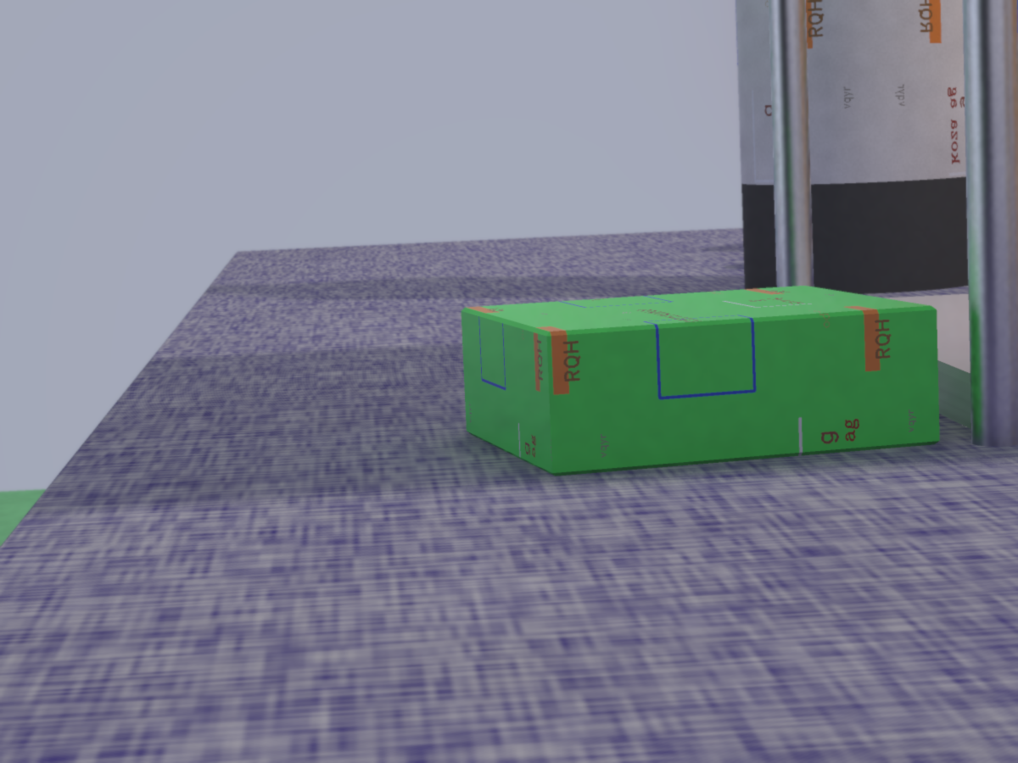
Estimate depth: the box near 700,377. Measure in cm. No need to be exact. Say it as you would aloud.

Forty-seven centimetres

Camera-to-pixel 528,322 range? Measure in cm. No need to be exact. Say it as you would aloud.

Forty-eight centimetres

How far does the camera sit from pixel 722,678? Measure in cm. No need to be exact. Say it as you would aloud.

Twenty-nine centimetres

So which is further, pixel 932,279 or pixel 356,263?

Pixel 356,263

Using depth, how far is the box near 700,377 from pixel 440,409? Measure in cm. No need to be exact. Say it as you would aloud.

Twelve centimetres

Does pixel 556,743 lie beyond 10 centimetres of the camera? (Y/N)

Y

What's the camera depth reading for pixel 440,409? Measure in cm. No need to be exact. Say it as you would aloud.

Fifty-seven centimetres

